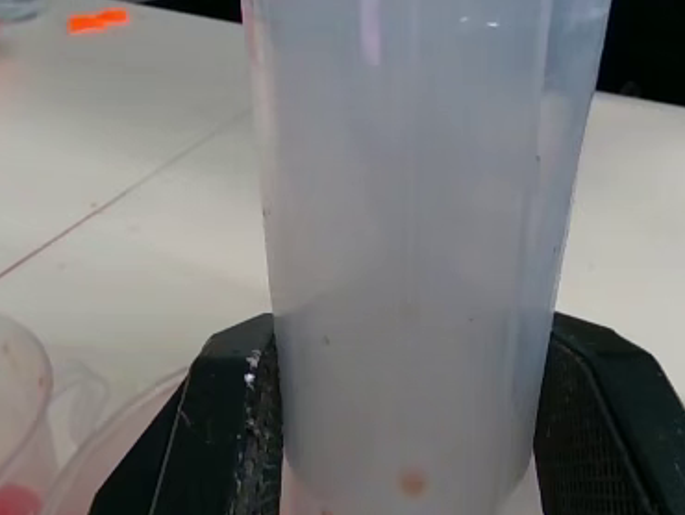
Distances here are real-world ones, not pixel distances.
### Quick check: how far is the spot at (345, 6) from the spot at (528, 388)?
0.047 m.

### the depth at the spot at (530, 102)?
0.072 m.

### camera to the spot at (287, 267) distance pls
0.082 m.

